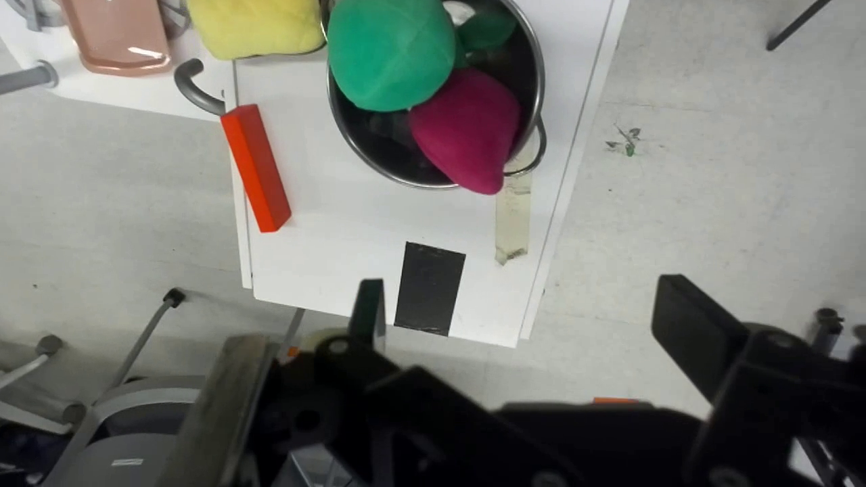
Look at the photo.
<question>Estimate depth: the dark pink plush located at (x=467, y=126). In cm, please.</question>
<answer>26.2</answer>
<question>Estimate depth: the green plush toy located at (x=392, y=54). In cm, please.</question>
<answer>22.5</answer>
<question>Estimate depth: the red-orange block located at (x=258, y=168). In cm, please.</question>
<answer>35.1</answer>
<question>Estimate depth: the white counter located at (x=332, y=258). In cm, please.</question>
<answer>40.9</answer>
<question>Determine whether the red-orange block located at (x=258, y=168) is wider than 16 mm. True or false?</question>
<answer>True</answer>
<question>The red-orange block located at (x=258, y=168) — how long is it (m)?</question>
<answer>0.091</answer>
